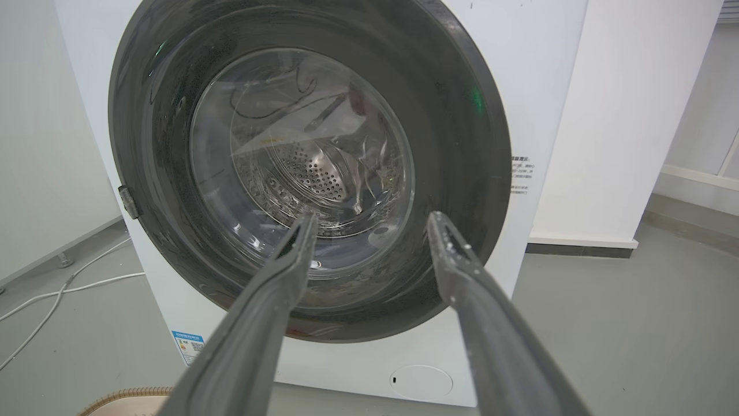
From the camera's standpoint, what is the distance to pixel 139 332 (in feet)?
2.444

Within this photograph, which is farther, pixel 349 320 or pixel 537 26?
pixel 349 320

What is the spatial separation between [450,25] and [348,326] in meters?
0.377

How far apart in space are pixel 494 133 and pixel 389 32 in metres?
0.135

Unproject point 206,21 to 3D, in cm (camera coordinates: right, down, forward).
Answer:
(-16.5, -19.3, 29.0)

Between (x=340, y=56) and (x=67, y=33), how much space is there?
0.353 m

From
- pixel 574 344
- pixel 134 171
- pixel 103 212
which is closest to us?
pixel 134 171

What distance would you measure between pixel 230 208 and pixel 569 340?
79.7 centimetres

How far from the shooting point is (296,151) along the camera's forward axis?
16.13 inches

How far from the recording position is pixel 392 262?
38.4cm

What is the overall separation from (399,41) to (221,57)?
0.649 ft

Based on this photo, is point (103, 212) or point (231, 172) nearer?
point (231, 172)

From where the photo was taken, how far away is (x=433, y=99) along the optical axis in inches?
10.87

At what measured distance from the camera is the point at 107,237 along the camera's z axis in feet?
3.838

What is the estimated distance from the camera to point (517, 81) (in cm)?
28.8

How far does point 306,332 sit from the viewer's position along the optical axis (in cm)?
42.3

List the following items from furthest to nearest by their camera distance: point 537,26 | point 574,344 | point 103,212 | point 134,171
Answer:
point 103,212 → point 574,344 → point 134,171 → point 537,26

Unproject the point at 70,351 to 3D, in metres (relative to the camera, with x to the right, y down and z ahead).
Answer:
(-0.747, 0.364, 0.685)

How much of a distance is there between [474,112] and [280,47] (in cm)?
21.1

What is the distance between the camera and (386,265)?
0.389 meters

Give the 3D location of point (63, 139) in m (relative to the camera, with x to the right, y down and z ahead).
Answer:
(-1.017, -0.227, 0.920)

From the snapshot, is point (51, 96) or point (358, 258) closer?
point (358, 258)

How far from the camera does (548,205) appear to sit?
0.871 meters
